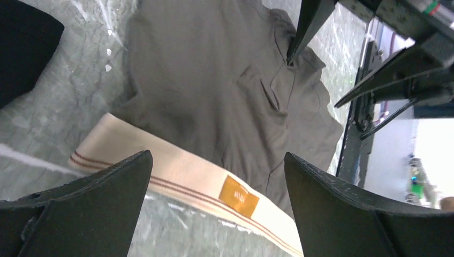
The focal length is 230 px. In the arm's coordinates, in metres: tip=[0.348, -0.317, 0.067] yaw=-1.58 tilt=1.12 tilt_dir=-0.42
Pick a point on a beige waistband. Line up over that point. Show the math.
Beige waistband: pixel (188, 179)
Spot straight below the gripper: (181, 155)
Gap right in the picture ≈ 0.007 m
Gap up in the picture ≈ -0.020 m
Picture right, in the arm's axes = (cos(yaw), sin(yaw)) = (cos(-1.58), sin(-1.58)) = (-0.009, -1.000)
Picture up, in the arm's axes = (-sin(yaw), cos(yaw)) = (1.000, -0.009)
Move = gap right × picture right + gap up × picture up = 0.007 × (-0.009, -1.000) + (-0.020) × (1.000, -0.009) = (-0.020, -0.007) m
New position = tip + move = (0.348, -0.317) + (-0.020, -0.007) = (0.328, -0.324) m
Distance to move = √((-0.020)² + (-0.007)²) = 0.021 m
Lined up before moving (within 0.02 m)? 0.021 ≥ 0.02, so no
